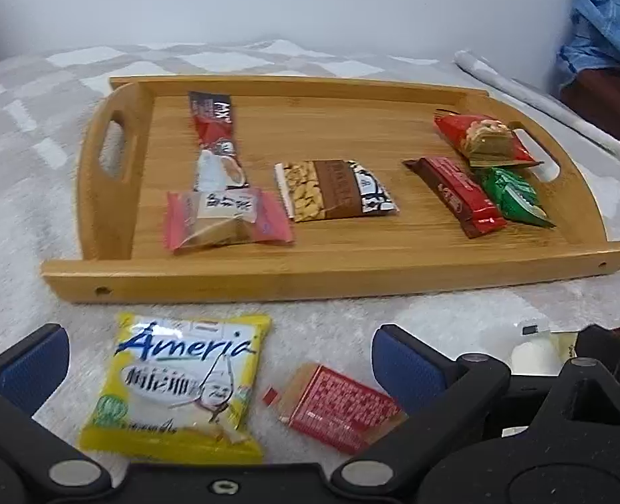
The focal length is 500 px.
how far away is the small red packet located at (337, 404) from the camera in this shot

225 mm

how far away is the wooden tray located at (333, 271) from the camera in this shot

255 mm

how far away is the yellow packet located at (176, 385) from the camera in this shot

204 mm

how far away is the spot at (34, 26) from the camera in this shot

578 mm

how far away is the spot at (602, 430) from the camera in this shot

69 mm

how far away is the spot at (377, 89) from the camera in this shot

457 mm

